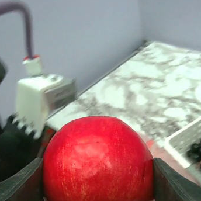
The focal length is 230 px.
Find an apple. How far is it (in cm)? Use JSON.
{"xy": [98, 171], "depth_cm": 11.5}
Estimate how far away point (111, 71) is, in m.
0.721
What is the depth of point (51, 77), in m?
0.245
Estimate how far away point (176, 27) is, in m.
0.711
